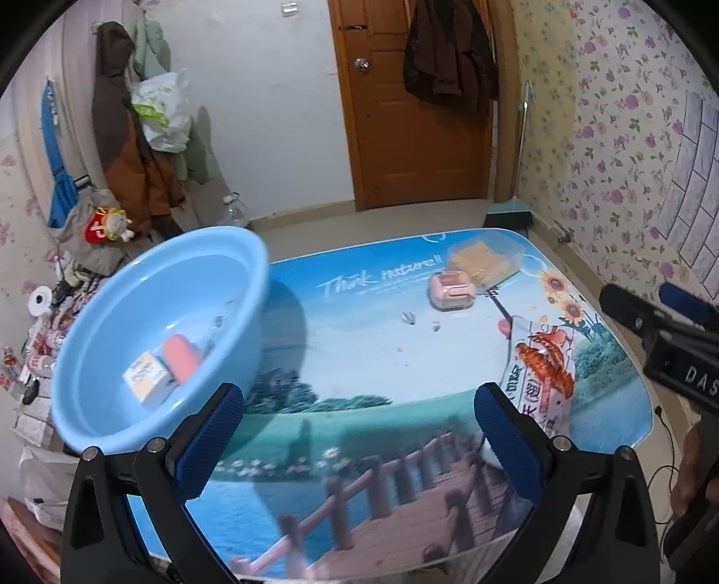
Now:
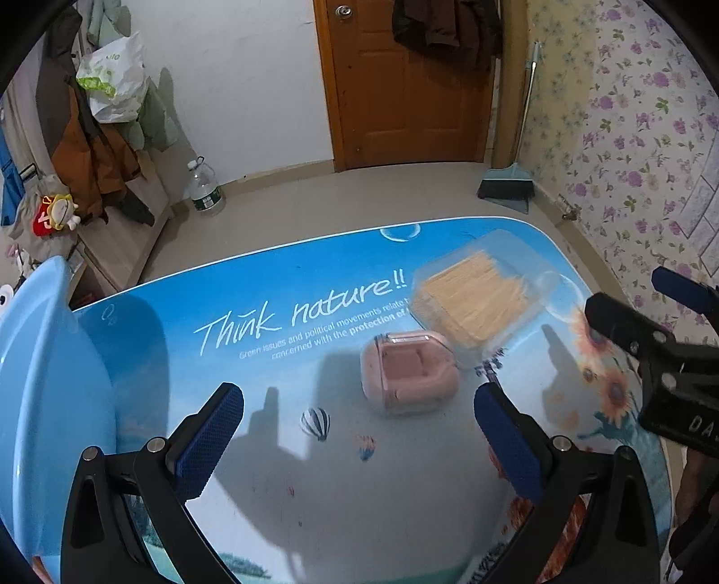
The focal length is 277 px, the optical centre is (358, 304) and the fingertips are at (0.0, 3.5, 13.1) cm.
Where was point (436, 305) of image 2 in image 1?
[461, 265]
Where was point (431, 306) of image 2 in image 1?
[458, 266]
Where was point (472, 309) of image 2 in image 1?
[480, 266]
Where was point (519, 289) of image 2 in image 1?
[504, 260]
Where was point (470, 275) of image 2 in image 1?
[477, 252]
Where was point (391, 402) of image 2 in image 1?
[447, 300]
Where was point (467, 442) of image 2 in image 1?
[486, 322]
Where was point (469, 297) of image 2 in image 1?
[478, 261]
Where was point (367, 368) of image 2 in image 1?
[431, 288]
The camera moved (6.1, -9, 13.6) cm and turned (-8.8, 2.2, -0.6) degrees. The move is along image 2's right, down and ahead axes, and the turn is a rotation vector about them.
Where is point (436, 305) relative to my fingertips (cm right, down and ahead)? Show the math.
In image 1: (461, 265)
Lens distortion: small
Corrected for the turn = (461, 265) rotated by (8.8, -2.2, 0.6) degrees = (453, 222)
Shift in y = 222 - 305 = -83 px
Pixels from centre = 222 - 304 = -82 px
Depth = (focal length * move down - pixels from centre * move ahead) / shift = (277 * (-9) - (-82) * 13.6) / (-83) = (-2493 - (-1115.2)) / (-83) = -1377.8 / (-83) = 16.6 cm
Right of the camera ~ 4.8 cm
Down from the camera ~ 0.1 cm
Offset = (right, down, depth) - fingertips = (4.8, 0.1, 16.6) - (0.0, 3.5, 13.1) = (4.8, -3.4, 3.5) cm
If I closed now, would that point be between the fingertips? no
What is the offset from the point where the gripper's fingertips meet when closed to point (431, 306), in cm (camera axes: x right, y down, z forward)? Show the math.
In image 1: (458, 266)
Lens distortion: small
Corrected for the turn = (458, 266) rotated by (8.8, -2.2, 0.6) degrees = (450, 223)
Shift in y = 223 - 306 = -83 px
Pixels from centre = 223 - 304 = -81 px
Depth = (focal length * move down - pixels from centre * move ahead) / shift = (277 * (-9) - (-81) * 13.6) / (-83) = (-2493 - (-1101.6)) / (-83) = -1391.4 / (-83) = 16.8 cm
Right of the camera = (x - centre x) * depth / focal length = (431 - 358) * 16.8 / 277 = 4.4 cm
Down from the camera = (y - centre y) * depth / focal length = (306 - 304) * 16.8 / 277 = 0.1 cm
Offset = (right, down, depth) - fingertips = (4.4, 0.1, 16.8) - (0.0, 3.5, 13.1) = (4.4, -3.4, 3.7) cm
If I closed now, would that point be between the fingertips? no
